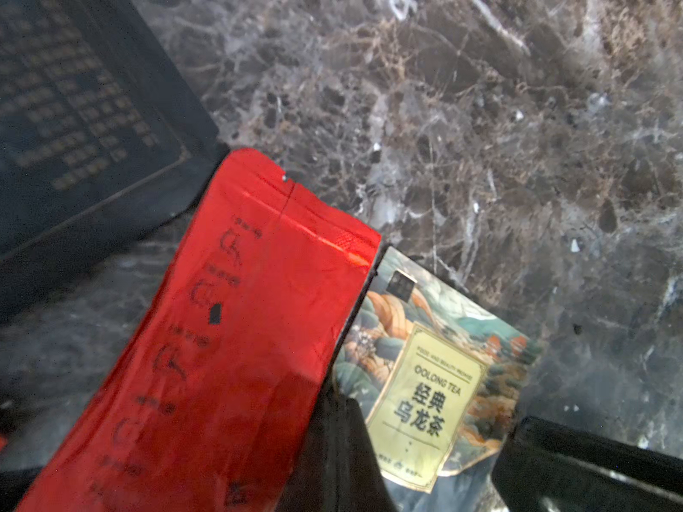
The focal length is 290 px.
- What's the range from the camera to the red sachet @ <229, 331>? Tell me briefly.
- The depth at the red sachet @ <229, 331> is 0.072m.
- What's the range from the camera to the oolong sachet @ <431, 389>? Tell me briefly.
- The depth at the oolong sachet @ <431, 389> is 0.101m.
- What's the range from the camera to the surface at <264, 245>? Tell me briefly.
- The depth at the surface at <264, 245> is 0.078m.
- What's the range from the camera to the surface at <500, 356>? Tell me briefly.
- The depth at the surface at <500, 356> is 0.120m.
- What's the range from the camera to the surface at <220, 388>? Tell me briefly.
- The depth at the surface at <220, 388> is 0.071m.
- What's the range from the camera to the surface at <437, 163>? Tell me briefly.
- The depth at the surface at <437, 163> is 0.110m.
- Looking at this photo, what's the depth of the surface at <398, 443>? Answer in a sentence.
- In this image, the depth of the surface at <398, 443> is roughly 0.100m.
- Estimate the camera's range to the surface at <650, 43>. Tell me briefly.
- The surface at <650, 43> sits 0.155m from the camera.
